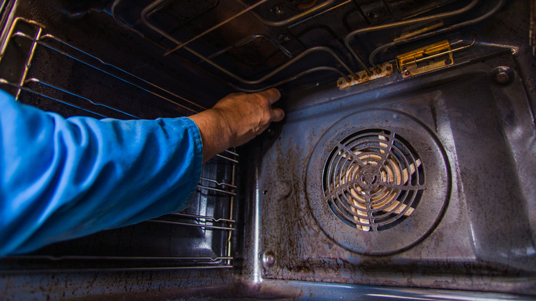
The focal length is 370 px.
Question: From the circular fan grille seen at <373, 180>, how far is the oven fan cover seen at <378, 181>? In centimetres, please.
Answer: 0.7

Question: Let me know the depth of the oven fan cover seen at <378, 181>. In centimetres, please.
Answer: 50.0

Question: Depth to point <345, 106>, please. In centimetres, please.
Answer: 57.3

